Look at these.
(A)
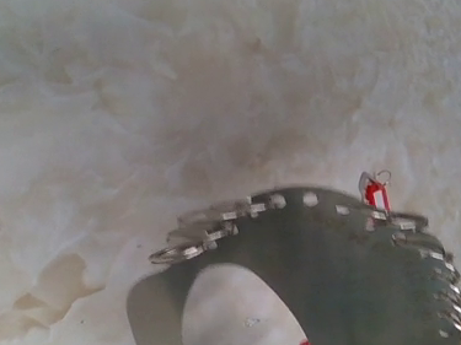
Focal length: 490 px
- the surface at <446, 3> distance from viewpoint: 23 inches
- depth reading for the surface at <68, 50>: 10 inches
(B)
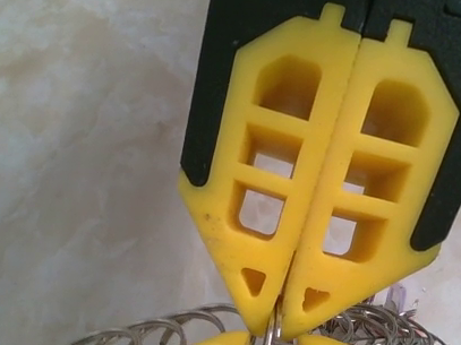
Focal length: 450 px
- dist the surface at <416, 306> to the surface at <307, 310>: 7 inches
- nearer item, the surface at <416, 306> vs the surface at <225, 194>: The surface at <225, 194>
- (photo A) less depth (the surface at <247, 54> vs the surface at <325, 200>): The surface at <325, 200>
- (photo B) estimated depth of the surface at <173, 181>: 11 inches
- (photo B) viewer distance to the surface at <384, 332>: 8 inches
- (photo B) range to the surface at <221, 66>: 3 inches
